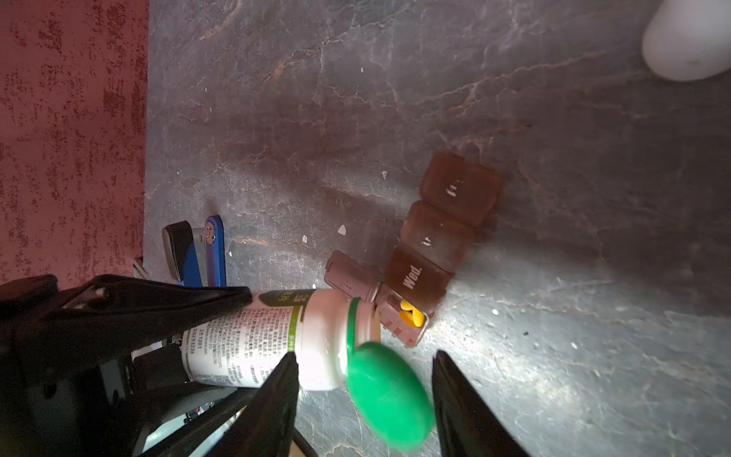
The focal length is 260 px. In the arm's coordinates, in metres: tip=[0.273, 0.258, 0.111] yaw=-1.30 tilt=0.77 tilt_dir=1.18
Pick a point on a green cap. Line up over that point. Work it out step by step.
Green cap: at (389, 395)
Spot straight below the gripper: (435, 309)
Gap right in the picture ≈ 0.004 m
Gap up in the picture ≈ -0.017 m
Picture right, in the arm's axes = (cos(yaw), sin(yaw)) = (cos(-1.30), sin(-1.30)) = (0.267, -0.964)
Picture up, in the arm's axes = (-sin(yaw), cos(yaw)) = (0.964, 0.267)
Move = gap right * picture right + gap up * picture up = 0.004 * (0.267, -0.964) + (-0.017) * (0.964, 0.267) = (-0.015, -0.008) m
Target = tip + move = (0.273, 0.258) + (-0.015, -0.008) = (0.258, 0.250) m
Distance to move = sqrt((-0.015)^2 + (-0.008)^2) = 0.017 m
Already lined up (within 0.02 m)? 0.017 < 0.02, so yes
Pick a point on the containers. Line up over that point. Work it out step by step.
Containers: at (439, 237)
Spot straight below the gripper: (435, 309)
Gap right in the picture ≈ 0.003 m
Gap up in the picture ≈ 0.041 m
Picture right, in the arm's axes = (cos(yaw), sin(yaw)) = (cos(-1.30), sin(-1.30)) = (0.267, -0.964)
Picture up, in the arm's axes = (-sin(yaw), cos(yaw)) = (0.964, 0.267)
Move = gap right * picture right + gap up * picture up = 0.003 * (0.267, -0.964) + 0.041 * (0.964, 0.267) = (0.040, 0.008) m
Target = tip + move = (0.273, 0.258) + (0.040, 0.008) = (0.313, 0.266) m
Distance to move = sqrt(0.040^2 + 0.008^2) = 0.041 m
Already lined up (within 0.02 m)? 0.041 >= 0.02, so no
